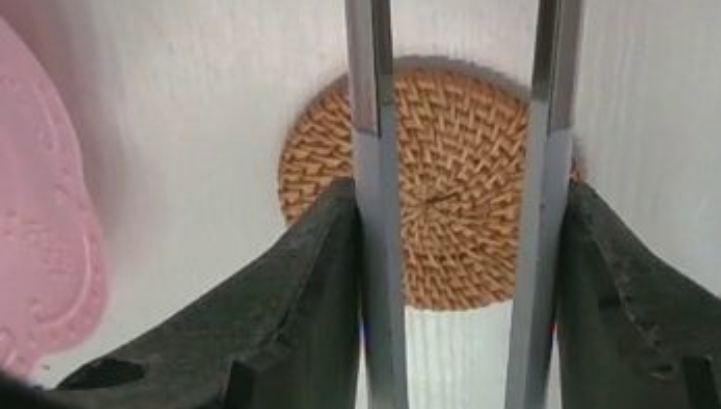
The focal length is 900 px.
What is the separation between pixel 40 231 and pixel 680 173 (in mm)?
220

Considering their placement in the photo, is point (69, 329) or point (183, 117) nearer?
point (183, 117)

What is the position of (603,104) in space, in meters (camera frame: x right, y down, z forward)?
(0.074, -0.030, 0.266)

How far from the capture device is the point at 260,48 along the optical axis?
0.898ft

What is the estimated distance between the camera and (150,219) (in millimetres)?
329

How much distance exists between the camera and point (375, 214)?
13.1cm

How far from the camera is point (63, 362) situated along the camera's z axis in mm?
385

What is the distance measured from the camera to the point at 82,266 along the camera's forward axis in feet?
1.07

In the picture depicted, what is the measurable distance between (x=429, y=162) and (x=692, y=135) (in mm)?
83

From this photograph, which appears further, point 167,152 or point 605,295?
point 167,152

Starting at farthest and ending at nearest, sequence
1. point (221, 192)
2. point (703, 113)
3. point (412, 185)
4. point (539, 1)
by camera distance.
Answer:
point (221, 192), point (412, 185), point (703, 113), point (539, 1)

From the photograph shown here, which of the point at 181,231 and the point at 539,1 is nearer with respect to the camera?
the point at 539,1

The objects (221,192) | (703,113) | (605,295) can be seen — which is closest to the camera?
(605,295)

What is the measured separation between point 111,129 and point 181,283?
0.232 ft

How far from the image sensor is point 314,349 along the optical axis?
0.09 meters

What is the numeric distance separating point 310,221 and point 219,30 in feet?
0.54

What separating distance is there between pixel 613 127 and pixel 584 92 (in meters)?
0.02

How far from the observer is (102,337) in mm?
374

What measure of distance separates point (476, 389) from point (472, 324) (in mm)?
39

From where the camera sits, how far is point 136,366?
0.262ft

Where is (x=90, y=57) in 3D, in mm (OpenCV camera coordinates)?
(-83, -46, 287)

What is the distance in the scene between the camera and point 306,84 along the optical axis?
280mm

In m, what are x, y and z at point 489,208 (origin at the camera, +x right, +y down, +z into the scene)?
(0.043, 0.001, 0.294)
